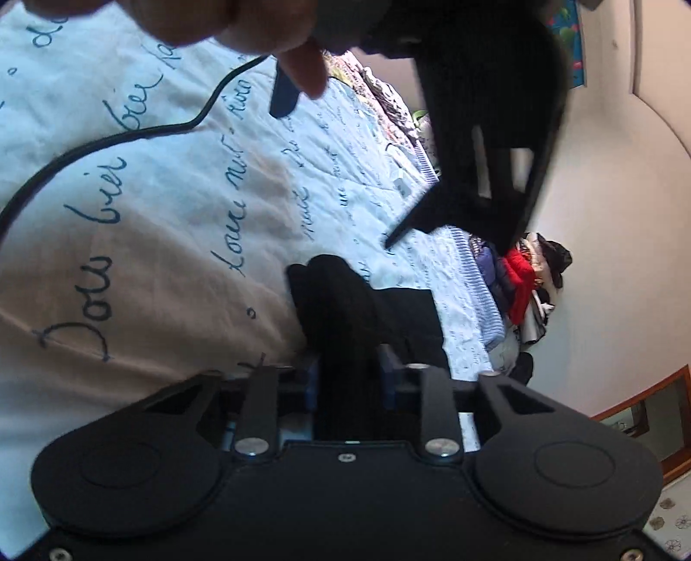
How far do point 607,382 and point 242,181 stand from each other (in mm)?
2827

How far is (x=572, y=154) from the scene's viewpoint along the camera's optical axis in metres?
2.44

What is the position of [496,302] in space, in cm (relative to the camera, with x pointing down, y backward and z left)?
(12.9, -193.7, -94.3)

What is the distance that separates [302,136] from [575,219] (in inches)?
114.48

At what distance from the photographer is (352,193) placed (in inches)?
14.11

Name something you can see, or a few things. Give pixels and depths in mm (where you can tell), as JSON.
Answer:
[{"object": "black pants", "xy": [346, 311], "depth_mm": 174}, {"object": "black cable", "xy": [108, 142]}]

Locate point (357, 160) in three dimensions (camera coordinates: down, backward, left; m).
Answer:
(-0.176, -0.439, -0.011)

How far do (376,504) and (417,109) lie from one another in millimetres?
2632

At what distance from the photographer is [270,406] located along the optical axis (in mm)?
72

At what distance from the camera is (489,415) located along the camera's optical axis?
0.232 feet

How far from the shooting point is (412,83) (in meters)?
2.01

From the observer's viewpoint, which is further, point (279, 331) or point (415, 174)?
point (415, 174)

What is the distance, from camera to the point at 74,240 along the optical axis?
8.2 cm

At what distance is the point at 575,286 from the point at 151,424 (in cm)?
288.2

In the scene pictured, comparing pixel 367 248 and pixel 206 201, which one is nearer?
pixel 206 201

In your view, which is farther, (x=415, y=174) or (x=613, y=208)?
(x=613, y=208)

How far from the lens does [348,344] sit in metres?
0.16

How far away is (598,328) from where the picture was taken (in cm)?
201.9
